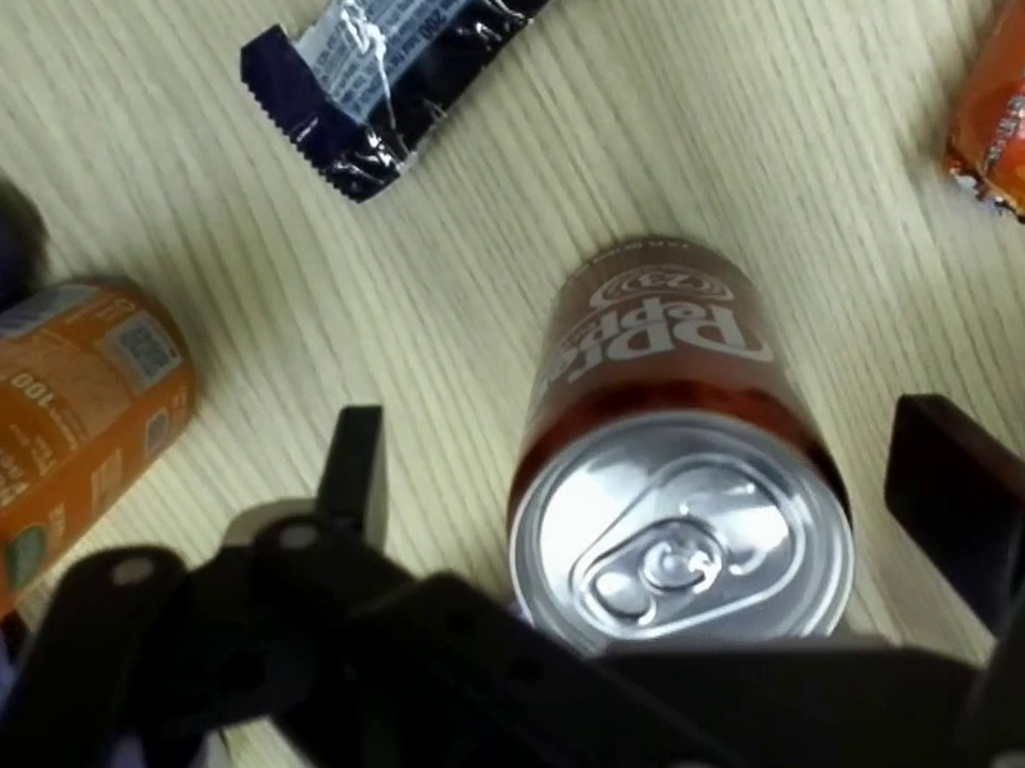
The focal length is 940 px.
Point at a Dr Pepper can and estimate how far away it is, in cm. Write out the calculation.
Pixel: (677, 434)
Endpoints: (521, 451), (818, 431)
Size in the image = sqrt((818 - 521)^2 + (451 - 431)^2) = 298 px
True size: about 4.6 cm
Depth = focal length * true size / size in the image = 940 * 4.6 / 298 = 14.5 cm
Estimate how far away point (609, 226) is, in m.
0.24
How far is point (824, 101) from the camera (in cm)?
21.9
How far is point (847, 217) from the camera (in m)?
0.23
